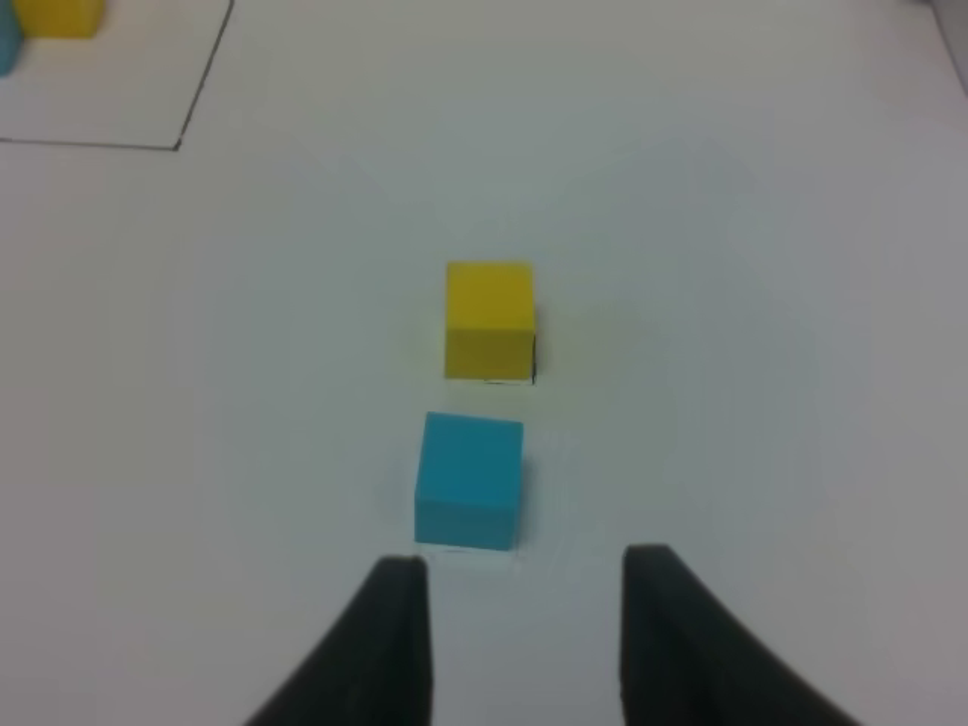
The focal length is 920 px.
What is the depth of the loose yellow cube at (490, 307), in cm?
43.7
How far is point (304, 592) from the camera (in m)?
0.366
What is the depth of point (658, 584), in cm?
10.4
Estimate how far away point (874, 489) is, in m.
0.418
